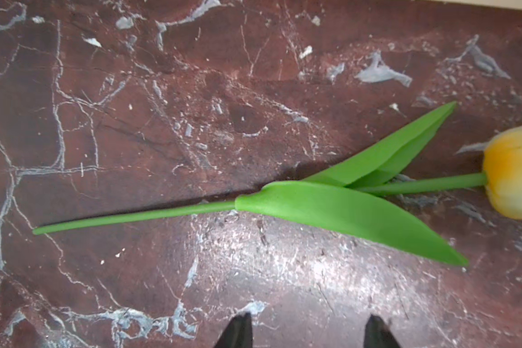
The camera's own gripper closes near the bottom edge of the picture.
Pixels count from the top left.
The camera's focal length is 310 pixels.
[request] What's the camera's distance to the yellow-orange tulip @ 323,205? (in centimetres) Just the number.
[reply] 15
